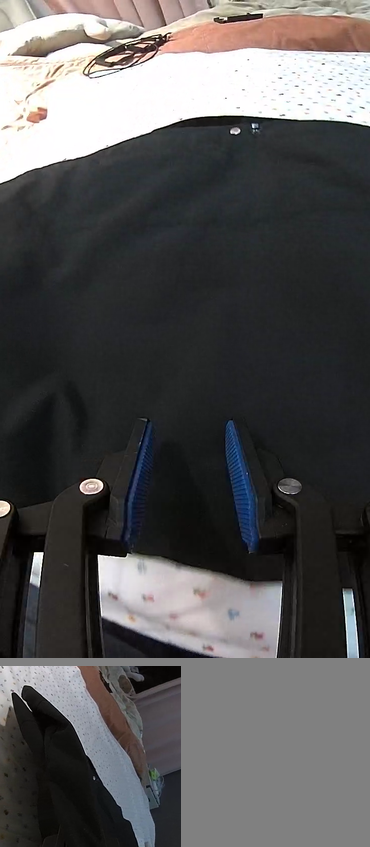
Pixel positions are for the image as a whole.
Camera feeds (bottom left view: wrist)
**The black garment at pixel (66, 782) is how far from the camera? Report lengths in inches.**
4.2

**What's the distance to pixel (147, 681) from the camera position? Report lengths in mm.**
1742

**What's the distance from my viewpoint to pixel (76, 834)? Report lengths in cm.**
8.9

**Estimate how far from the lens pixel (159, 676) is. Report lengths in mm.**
1792

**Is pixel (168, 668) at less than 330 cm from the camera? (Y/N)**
Y.

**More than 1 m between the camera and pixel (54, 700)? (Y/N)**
N.

